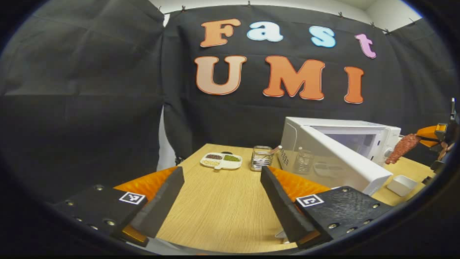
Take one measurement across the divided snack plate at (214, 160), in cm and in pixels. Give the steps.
True size ≈ 17.2 cm
Edges: (200, 160), (241, 163)
Size in pixels = √((241 − 200)² + (163 − 160)²) = 41 px
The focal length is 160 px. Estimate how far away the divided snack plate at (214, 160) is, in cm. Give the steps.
Depth = focal length × true size ÷ size in pixels = 160 × 17.2 ÷ 41 = 67.1 cm
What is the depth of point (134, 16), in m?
0.730
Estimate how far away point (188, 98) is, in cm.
101.4
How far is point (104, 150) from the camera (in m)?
0.592
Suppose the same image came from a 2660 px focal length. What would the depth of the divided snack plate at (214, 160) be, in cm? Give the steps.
Depth = focal length × true size ÷ size in pixels = 2660 × 17.2 ÷ 41 = 1115.9 cm
